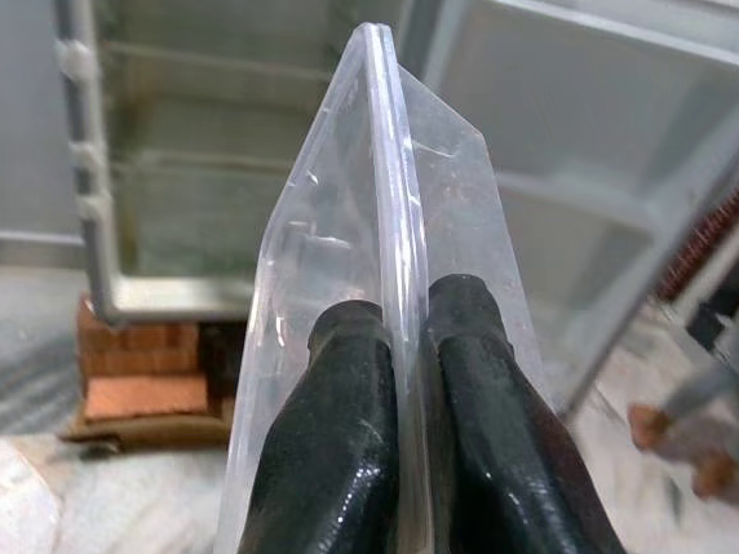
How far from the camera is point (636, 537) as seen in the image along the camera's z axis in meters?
0.976

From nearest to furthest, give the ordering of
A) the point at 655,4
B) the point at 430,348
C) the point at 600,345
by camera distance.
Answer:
the point at 430,348 → the point at 655,4 → the point at 600,345

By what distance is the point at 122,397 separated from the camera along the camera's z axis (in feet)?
2.923

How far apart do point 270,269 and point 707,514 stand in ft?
4.033

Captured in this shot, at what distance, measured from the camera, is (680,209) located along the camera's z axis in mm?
620

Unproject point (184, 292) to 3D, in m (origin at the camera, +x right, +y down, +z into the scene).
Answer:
(-0.320, 0.027, 0.884)

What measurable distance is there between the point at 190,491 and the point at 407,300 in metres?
0.900

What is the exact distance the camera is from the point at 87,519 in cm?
78.5

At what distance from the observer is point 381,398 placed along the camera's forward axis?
65 millimetres

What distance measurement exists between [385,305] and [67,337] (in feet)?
3.765

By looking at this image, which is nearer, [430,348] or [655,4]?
[430,348]

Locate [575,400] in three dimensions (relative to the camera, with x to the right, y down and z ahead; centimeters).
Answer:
(31.1, 18.8, 79.3)

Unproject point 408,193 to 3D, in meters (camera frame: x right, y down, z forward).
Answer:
(0.007, -0.016, 0.101)

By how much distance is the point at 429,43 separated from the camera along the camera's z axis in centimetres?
61.5

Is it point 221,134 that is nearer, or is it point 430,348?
point 430,348

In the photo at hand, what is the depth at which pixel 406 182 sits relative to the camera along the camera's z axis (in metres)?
0.102

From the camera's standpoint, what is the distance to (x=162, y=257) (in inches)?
34.71

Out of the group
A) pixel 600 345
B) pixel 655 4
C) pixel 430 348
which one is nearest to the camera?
pixel 430 348

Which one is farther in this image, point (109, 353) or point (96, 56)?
point (109, 353)

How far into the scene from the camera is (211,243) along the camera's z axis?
0.895 m

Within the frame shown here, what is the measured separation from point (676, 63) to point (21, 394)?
1117 millimetres

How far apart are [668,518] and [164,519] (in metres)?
0.947
